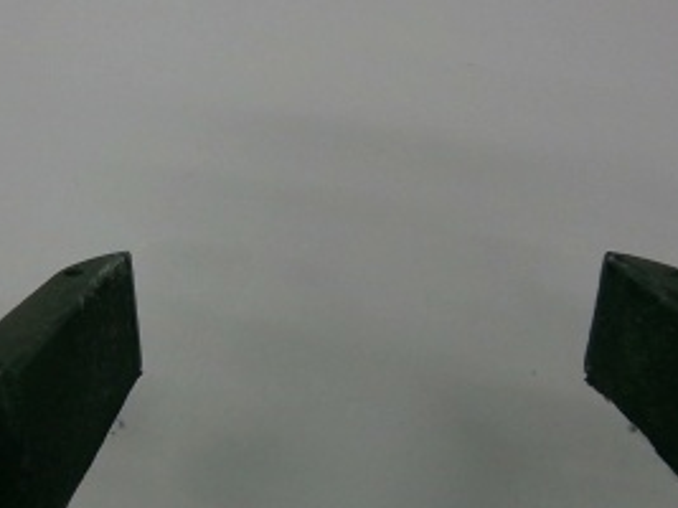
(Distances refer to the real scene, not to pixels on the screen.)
Straight-line distance, the point at (x=481, y=77) to the point at (x=354, y=107): 2 in.
The actual distance between the point at (x=359, y=207) and the point at (x=384, y=293) is close to 1 in.
A straight line from the point at (x=176, y=82) to the point at (x=389, y=204) would be 3 in long.
In this image, the depth of the point at (x=384, y=293) is roughly 5 in.
